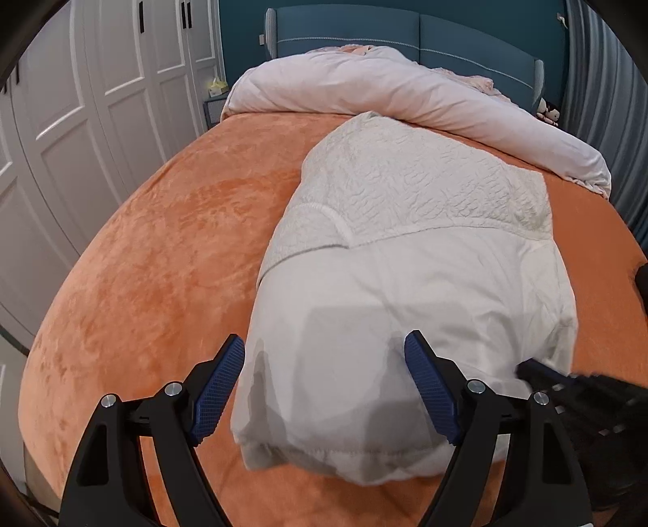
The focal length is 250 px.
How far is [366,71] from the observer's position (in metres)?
0.60

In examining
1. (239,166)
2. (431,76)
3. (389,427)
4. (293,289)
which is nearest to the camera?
(389,427)

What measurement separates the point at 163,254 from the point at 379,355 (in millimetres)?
307

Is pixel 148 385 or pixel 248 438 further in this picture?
pixel 148 385

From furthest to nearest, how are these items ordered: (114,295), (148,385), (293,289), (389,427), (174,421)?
(114,295)
(148,385)
(293,289)
(389,427)
(174,421)

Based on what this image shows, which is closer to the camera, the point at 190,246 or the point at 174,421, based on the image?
the point at 174,421

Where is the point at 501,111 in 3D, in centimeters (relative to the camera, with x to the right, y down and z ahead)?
(56.3, -51.5, 53.3)

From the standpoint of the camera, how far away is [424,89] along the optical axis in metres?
0.58

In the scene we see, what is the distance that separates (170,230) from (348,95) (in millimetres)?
668

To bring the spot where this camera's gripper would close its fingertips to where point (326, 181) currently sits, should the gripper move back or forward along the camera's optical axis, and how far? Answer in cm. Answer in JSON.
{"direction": "forward", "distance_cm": 6.4}

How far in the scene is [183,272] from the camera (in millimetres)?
268

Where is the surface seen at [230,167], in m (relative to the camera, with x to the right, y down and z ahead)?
(-0.194, -0.211, 0.452)

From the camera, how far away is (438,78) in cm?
57.2

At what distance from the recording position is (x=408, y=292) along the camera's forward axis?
131mm

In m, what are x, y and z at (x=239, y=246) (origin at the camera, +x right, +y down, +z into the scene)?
(-0.107, -0.032, 0.300)

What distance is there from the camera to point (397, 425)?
0.325 ft

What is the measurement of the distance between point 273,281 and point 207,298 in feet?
0.45

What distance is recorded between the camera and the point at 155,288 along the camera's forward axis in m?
0.25

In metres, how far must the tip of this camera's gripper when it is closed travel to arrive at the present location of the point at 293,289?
0.03

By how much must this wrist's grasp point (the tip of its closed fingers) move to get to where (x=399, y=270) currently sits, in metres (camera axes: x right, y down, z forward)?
(0.042, -0.036, 0.008)

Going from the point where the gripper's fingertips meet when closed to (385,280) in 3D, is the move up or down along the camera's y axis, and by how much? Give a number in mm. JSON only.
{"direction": "up", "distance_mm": 30}

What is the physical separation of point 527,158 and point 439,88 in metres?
0.38

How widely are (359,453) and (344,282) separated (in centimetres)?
9.1

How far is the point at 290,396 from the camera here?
0.363ft

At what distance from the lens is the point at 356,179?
18.4 cm

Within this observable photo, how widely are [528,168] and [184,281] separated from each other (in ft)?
2.99

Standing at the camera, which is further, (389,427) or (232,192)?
(232,192)
